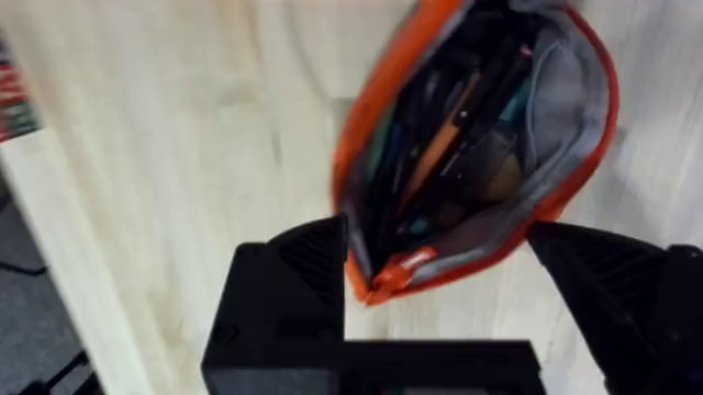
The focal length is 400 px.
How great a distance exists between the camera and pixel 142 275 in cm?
43.3

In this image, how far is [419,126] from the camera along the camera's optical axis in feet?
0.805

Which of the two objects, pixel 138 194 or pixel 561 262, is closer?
pixel 561 262

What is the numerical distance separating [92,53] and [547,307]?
0.423 metres

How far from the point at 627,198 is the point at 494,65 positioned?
0.456 feet

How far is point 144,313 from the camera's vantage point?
0.460m

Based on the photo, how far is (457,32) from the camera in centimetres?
21.9

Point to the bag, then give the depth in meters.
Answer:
(571, 165), 0.195 meters

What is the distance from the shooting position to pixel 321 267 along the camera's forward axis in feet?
0.504

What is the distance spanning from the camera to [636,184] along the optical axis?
265 mm

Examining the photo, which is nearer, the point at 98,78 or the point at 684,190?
the point at 684,190

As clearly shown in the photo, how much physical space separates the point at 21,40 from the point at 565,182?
1.407 feet

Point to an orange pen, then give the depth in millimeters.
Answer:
[441,148], 248 millimeters

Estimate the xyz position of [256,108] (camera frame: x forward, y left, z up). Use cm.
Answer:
(31.1, 7.1, 7.3)

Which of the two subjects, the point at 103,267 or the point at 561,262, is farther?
the point at 103,267

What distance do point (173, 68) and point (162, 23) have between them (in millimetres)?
32

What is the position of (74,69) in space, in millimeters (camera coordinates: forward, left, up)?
(339, 233, 112)

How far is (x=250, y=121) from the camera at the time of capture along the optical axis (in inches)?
12.50

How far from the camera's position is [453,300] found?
1.118 ft
